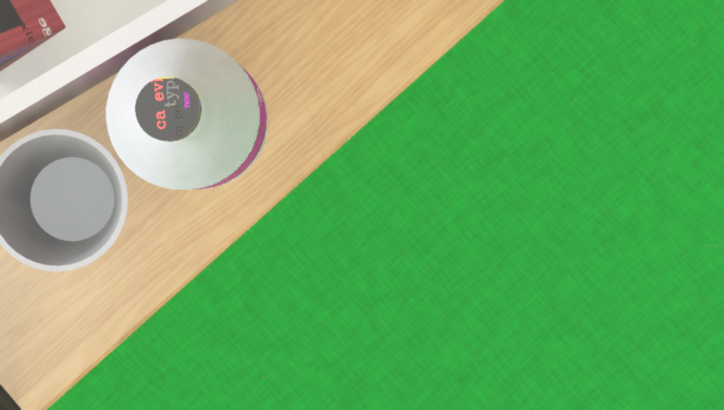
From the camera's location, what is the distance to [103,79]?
1709mm

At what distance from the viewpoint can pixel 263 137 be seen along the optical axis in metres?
1.660

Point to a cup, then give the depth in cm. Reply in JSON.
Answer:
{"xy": [60, 200], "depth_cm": 171.2}

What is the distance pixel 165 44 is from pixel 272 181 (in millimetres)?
209

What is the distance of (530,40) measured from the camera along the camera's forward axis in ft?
8.670

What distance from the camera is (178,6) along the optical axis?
1.595 metres

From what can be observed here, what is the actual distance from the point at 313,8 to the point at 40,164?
176mm

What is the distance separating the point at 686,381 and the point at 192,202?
3.329 ft

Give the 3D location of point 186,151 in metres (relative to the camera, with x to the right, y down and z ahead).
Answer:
(-0.086, -0.026, 1.487)

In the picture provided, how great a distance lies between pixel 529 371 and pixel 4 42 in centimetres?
109.5

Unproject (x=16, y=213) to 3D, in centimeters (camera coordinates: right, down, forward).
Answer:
(-19.0, 0.4, 167.6)

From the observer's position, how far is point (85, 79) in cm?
164.0

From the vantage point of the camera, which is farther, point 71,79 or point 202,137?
point 71,79

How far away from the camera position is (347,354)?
2645 millimetres

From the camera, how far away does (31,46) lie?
167.1 cm

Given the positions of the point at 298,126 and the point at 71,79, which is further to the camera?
the point at 298,126

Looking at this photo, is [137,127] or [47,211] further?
[47,211]

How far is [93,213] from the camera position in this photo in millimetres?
1712
